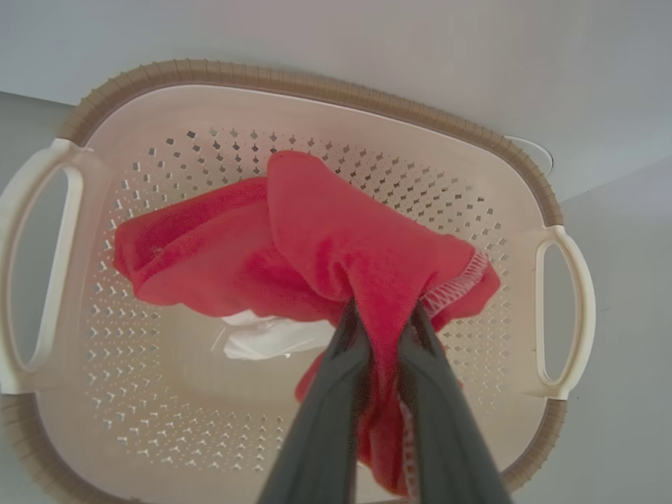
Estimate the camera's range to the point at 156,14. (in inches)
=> 7.1 inches
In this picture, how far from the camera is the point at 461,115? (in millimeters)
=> 226 millimeters
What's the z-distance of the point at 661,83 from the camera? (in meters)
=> 0.160 meters
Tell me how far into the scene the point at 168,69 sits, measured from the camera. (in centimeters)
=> 19.8 centimeters
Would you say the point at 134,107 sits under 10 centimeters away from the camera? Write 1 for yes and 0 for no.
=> 0
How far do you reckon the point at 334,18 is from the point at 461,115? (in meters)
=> 0.106 meters
